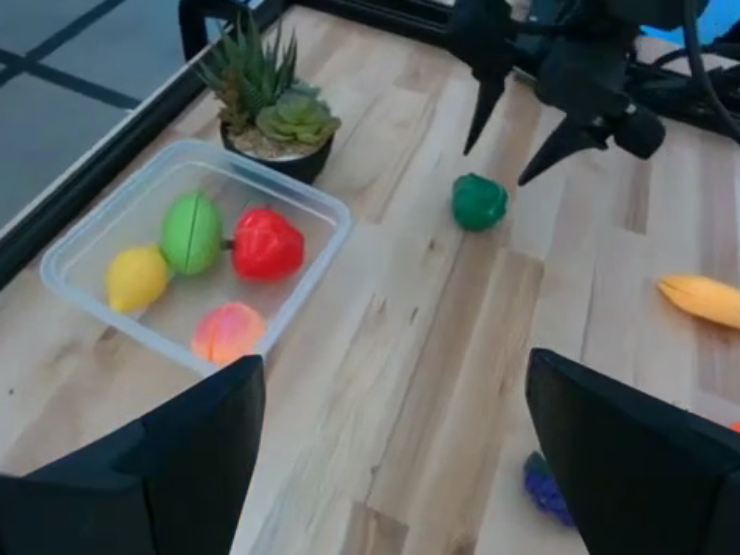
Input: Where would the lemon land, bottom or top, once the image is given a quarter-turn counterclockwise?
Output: bottom
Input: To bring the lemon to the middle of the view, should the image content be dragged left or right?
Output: right
